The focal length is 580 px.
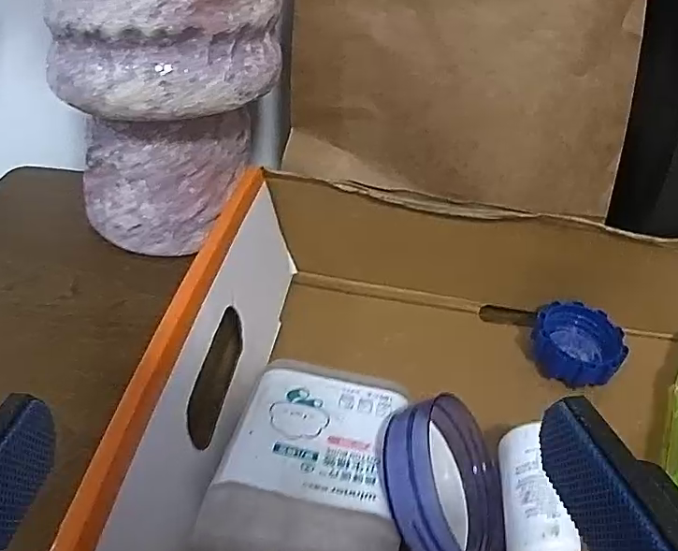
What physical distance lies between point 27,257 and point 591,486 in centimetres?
32.4

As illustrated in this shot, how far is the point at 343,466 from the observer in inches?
7.18

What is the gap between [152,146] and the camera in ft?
0.936

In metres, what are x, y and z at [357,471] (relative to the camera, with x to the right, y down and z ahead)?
(0.007, 0.064, 0.181)

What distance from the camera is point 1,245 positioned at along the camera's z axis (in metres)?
0.315

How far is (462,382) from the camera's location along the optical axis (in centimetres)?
27.8

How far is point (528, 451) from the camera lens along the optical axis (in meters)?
0.214

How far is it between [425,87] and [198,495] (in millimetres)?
233

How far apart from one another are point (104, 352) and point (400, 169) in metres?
0.192

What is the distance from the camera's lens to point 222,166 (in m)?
0.314

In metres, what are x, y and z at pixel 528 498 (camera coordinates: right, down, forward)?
(0.072, 0.084, 0.197)

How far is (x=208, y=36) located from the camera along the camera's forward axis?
244 millimetres

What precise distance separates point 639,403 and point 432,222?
0.150m

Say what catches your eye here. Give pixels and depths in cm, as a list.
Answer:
- purple-rimmed lid (436, 484): 17.3 cm

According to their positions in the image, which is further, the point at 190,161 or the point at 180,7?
the point at 190,161

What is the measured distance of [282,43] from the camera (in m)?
0.327

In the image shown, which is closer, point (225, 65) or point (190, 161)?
point (225, 65)

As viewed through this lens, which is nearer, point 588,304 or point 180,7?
point 180,7
